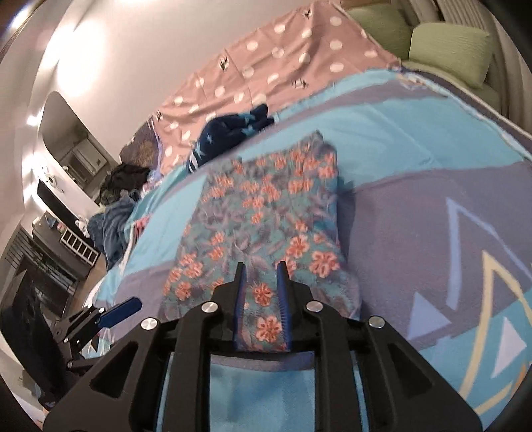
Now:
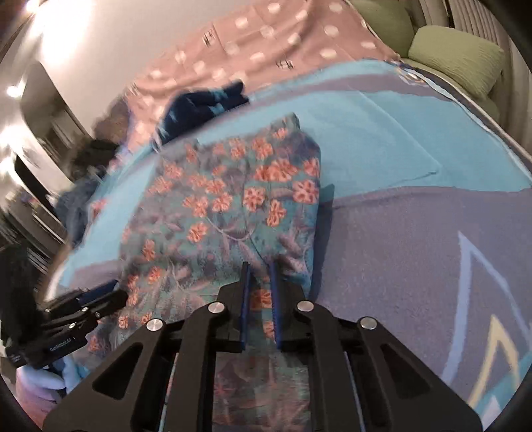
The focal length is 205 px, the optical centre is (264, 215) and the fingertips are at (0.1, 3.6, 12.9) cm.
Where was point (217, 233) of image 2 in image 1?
[275, 217]
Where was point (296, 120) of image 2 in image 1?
[320, 135]
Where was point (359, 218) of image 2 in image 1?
[373, 199]
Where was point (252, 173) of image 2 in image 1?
[293, 175]
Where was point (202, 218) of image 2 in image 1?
[261, 209]
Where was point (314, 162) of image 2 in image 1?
[335, 162]
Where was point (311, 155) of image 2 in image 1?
[334, 158]
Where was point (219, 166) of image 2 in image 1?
[266, 175]
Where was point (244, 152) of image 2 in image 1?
[285, 162]
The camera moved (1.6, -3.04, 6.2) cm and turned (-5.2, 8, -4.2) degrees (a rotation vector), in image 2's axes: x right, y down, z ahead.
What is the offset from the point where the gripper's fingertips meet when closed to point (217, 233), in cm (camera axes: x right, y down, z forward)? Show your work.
In image 1: (275, 217)
Lens distortion: small
Without the rotation = (275, 217) rotated by (5.2, -8, 4.2) degrees = (247, 198)
Disparity in y = 198 - 233 = -35 px
Pixels from centre = 198 - 215 = -17 px
Depth = (focal length * move down - pixels from centre * move ahead) / disparity = (205 * (-3.04) - (-17) * 6.2) / (-35) = (-623.2 - (-105.4)) / (-35) = -517.8 / (-35) = 14.8 cm
Right of the camera = (x - centre x) * depth / focal length = (217 - 264) * 14.8 / 205 = -3.4 cm
Down from the camera = (y - centre y) * depth / focal length = (233 - 215) * 14.8 / 205 = 1.3 cm
Offset = (right, down, depth) - fingertips = (-3.4, 1.3, 14.8) - (0.1, 3.6, 12.9) = (-3.5, -2.3, 1.9) cm
Between the fingers? no
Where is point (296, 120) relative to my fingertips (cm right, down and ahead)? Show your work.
In image 1: (320, 135)
Lens distortion: small
Without the rotation = (320, 135) rotated by (5.2, -8, 4.2) degrees = (298, 119)
Disparity in x = 298 - 296 = 2 px, too small to triangulate
Depth ~ 22.3 cm
Right of the camera ~ 3.9 cm
Down from the camera ~ -11.3 cm
Offset = (right, down, depth) - fingertips = (3.9, -11.3, 22.3) - (0.1, 3.6, 12.9) = (3.8, -14.9, 9.4) cm
Between the fingers? no
